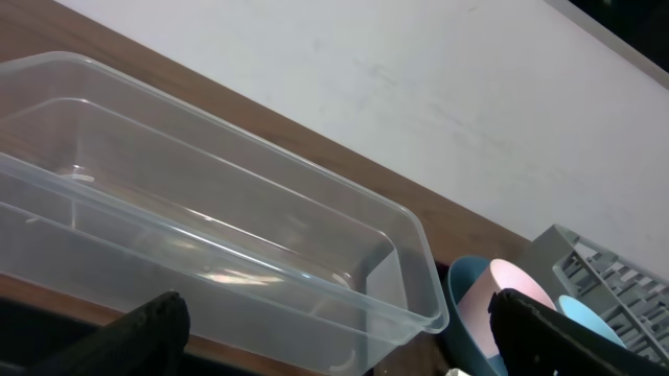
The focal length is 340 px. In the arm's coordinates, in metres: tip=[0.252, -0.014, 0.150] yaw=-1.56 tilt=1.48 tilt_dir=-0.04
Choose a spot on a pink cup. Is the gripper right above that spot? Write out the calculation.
Pink cup: at (509, 280)
Going straight down, the gripper lands: below the image
Error right in the image ≈ 0.253 m
Error up in the image ≈ 0.187 m
Image right, in the arm's axes = (cos(yaw), sin(yaw)) = (cos(-1.56), sin(-1.56)) = (0.011, -1.000)
Image up, in the arm's axes = (-sin(yaw), cos(yaw)) = (1.000, 0.011)
Move = error right × image right + error up × image up = 0.253 × (0.011, -1.000) + 0.187 × (1.000, 0.011) = (0.190, -0.251) m
Target = tip + move = (0.252, -0.014) + (0.190, -0.251) = (0.442, -0.265) m
Length of the move = √(0.190² + (-0.251)²) = 0.315 m
Lined up (within 0.02 m)? 0.315 ≥ 0.02, so no
